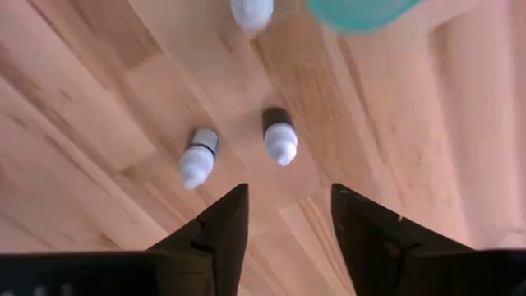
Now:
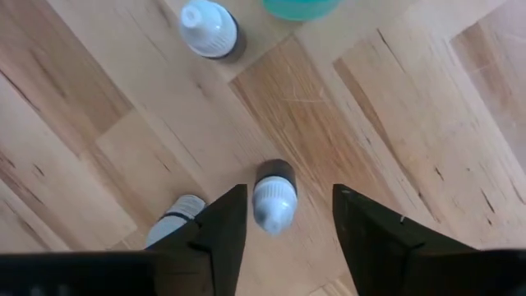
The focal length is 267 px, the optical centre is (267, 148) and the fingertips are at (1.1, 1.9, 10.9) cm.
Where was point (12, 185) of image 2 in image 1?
[39, 106]
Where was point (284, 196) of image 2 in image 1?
[291, 140]
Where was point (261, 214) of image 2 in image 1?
[275, 151]
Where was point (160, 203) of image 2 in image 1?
[180, 134]
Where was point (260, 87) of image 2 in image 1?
[276, 48]
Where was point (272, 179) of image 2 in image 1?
[280, 125]
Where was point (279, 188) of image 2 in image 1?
[287, 134]
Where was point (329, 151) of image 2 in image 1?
[320, 105]
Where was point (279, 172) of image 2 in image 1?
[284, 119]
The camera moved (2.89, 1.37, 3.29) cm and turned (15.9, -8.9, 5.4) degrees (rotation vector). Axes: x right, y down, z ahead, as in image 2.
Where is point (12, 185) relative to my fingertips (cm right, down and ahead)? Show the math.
Match in image 1: (39, 106)
Lens distortion: small
With the camera's turn undone = (39, 106) rotated by (-15.9, 8.9, -5.4) degrees = (103, 199)
Disparity in x = 103 - 12 = 91 px
Pixels from centre = 103 - 267 = -164 px
Depth = (focal length · move right - pixels from centre · move ahead) / disparity = (267 · 2.89 - (-164) · 3.29) / 91 = (771.63 - (-539.56)) / 91 = 1311.19 / 91 = 14.4 cm
Right of the camera = (x - centre x) · depth / focal length = (12 - 267) · 14.4 / 267 = -13.8 cm
Down from the camera = (y - centre y) · depth / focal length = (185 - 148) · 14.4 / 267 = 2.0 cm
Offset = (right, down, depth) - fingertips = (-13.8, 2.0, 14.4) - (1.1, 1.9, 10.9) = (-14.9, 0.1, 3.5) cm
Between the fingers? no
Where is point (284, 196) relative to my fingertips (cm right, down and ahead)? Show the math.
Match in image 1: (291, 140)
Lens distortion: small
With the camera's turn undone = (291, 140) rotated by (-15.9, 8.9, -5.4) degrees = (338, 212)
Disparity in x = 338 - 284 = 54 px
Pixels from centre = 338 - 267 = 71 px
Depth = (focal length · move right - pixels from centre · move ahead) / disparity = (267 · 2.89 - 71 · 3.29) / 54 = (771.63 - 233.59) / 54 = 538.04 / 54 = 10.0 cm
Right of the camera = (x - centre x) · depth / focal length = (284 - 267) · 10.0 / 267 = 0.6 cm
Down from the camera = (y - centre y) · depth / focal length = (196 - 148) · 10.0 / 267 = 1.8 cm
Offset = (right, down, depth) - fingertips = (0.6, 1.8, 10.0) - (1.1, 1.9, 10.9) = (-0.5, -0.1, -0.9) cm
Between the fingers? yes
